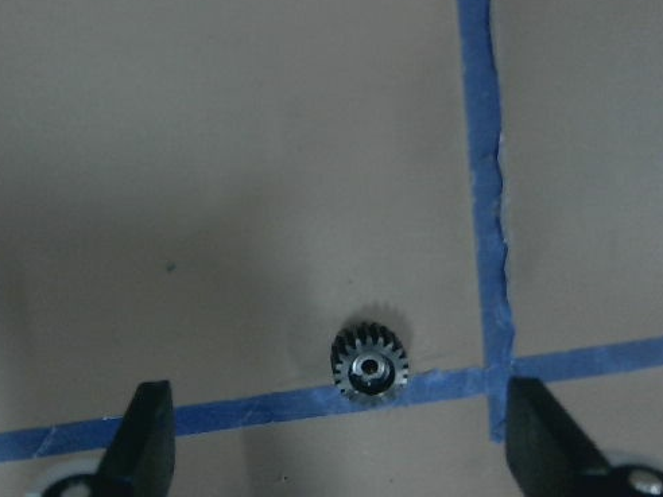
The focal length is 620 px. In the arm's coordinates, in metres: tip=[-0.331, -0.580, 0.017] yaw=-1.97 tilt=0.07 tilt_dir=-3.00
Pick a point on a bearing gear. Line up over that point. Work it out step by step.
Bearing gear: at (368, 360)
Where the gripper would land: (329, 364)
Offset right in the image ≈ 0.012 m
Offset up in the image ≈ 0.001 m
Image right, in the arm's axes = (cos(yaw), sin(yaw)) = (cos(-1.97), sin(-1.97)) = (-0.389, -0.921)
Image up, in the arm's axes = (-sin(yaw), cos(yaw)) = (0.921, -0.389)
Move = offset right * image right + offset up * image up = 0.012 * (-0.389, -0.921) + 0.001 * (0.921, -0.389) = (-0.004, -0.011) m
New position = tip + move = (-0.331, -0.580) + (-0.004, -0.011) = (-0.335, -0.591) m
Length of the move = sqrt((-0.004)^2 + (-0.011)^2) = 0.012 m
Lined up before moving (within 0.02 m)? 0.012 < 0.02, so yes
